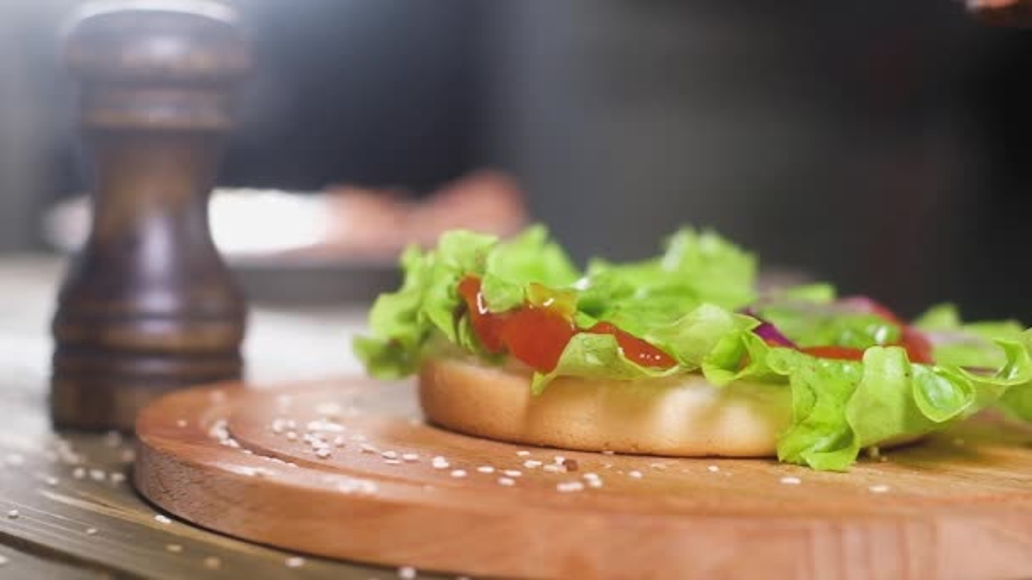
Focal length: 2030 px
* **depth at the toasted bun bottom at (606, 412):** 43.1 cm
